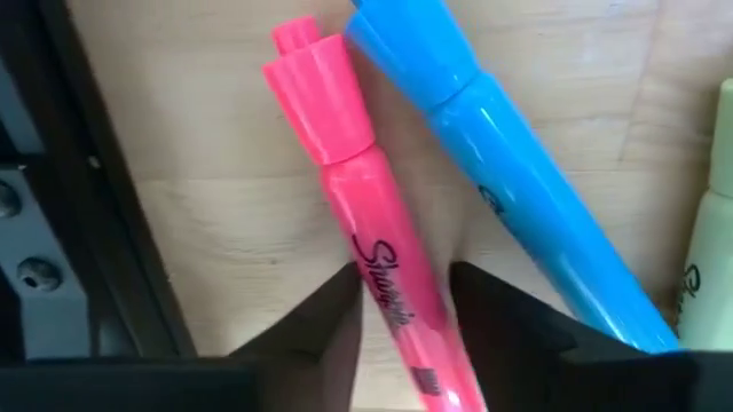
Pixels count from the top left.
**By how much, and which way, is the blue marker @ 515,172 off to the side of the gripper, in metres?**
right by 0.019 m

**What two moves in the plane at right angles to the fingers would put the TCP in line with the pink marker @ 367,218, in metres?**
left by 0.011 m; up by 0.026 m

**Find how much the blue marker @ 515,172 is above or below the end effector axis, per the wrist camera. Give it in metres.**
up by 0.037 m

